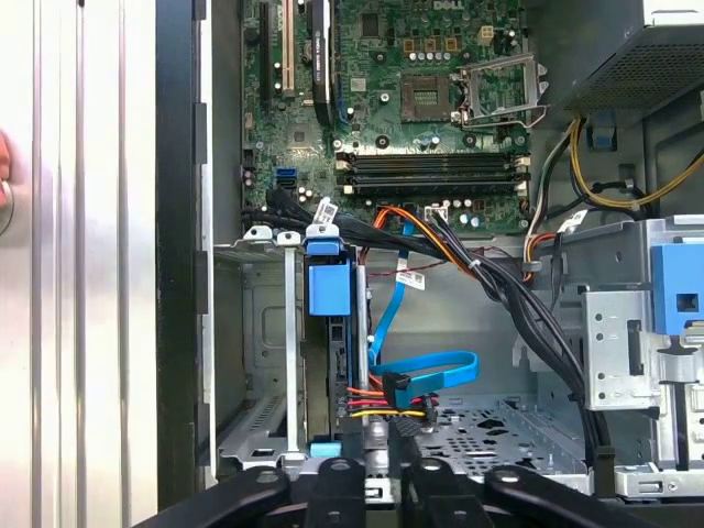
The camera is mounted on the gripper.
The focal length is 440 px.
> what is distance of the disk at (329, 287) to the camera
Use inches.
9.0 inches
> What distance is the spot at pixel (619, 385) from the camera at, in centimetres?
22.1 centimetres
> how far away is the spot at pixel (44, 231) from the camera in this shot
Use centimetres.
39.2 centimetres
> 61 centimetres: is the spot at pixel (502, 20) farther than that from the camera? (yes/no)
no
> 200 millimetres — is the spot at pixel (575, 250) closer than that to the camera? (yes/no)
no
